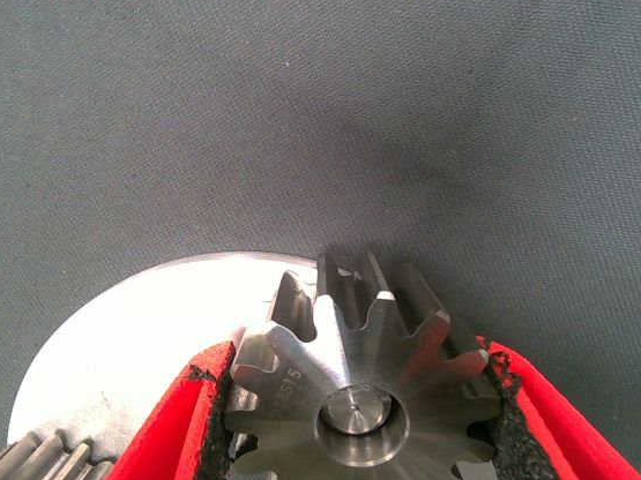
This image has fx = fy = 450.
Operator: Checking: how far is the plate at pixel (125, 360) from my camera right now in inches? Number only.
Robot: 4.4
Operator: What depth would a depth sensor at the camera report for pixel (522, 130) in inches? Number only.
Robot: 4.1
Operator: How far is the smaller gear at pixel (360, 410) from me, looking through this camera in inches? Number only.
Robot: 3.1
